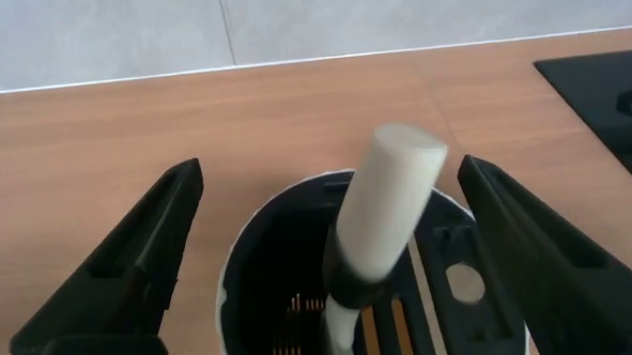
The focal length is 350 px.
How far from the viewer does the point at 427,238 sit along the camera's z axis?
192mm

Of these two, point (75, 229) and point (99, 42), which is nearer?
point (75, 229)

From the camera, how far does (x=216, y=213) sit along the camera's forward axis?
0.442m

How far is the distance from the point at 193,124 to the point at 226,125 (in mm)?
53

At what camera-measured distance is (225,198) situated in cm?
45.8

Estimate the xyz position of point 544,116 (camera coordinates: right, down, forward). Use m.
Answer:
(0.325, -0.087, 0.496)

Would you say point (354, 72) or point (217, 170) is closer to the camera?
point (217, 170)

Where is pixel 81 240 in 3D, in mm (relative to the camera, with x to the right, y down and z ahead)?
(-291, 78, 417)

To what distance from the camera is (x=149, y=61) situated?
0.608 meters

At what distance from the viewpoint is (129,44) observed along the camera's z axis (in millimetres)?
583

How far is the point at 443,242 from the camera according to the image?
0.628 feet

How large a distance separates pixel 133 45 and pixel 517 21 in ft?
2.264

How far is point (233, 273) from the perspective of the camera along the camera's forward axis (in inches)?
6.89

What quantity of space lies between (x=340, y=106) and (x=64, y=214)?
0.424 metres

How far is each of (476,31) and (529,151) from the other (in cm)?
31.5

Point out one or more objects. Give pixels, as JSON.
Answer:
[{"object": "handle", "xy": [394, 203]}]

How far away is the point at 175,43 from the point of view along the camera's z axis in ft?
1.955
